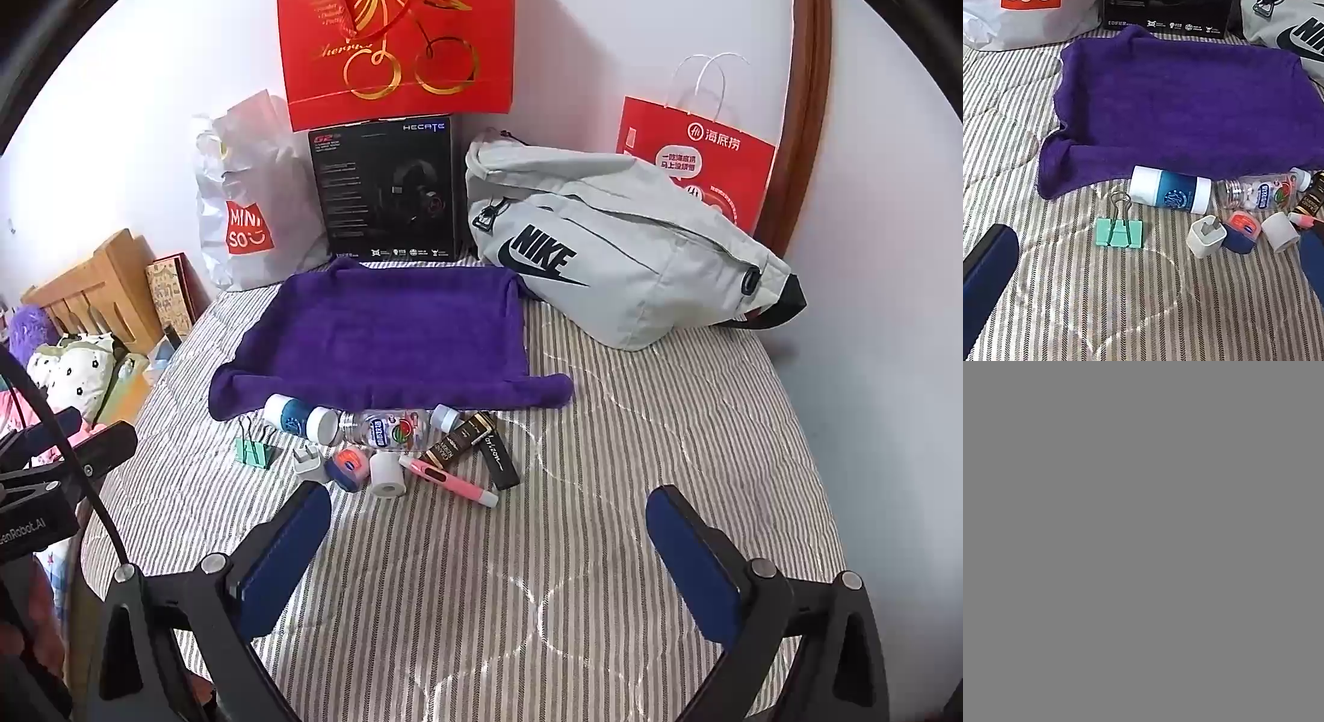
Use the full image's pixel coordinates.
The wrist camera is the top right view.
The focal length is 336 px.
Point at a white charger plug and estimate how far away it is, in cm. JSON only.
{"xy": [1205, 235], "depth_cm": 28.2}
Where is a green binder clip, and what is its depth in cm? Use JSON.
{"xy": [1119, 228], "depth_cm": 30.5}
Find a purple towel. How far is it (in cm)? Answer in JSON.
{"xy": [1191, 107], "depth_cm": 42.8}
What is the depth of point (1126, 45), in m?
0.46
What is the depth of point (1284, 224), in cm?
29.6
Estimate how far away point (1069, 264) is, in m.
0.28
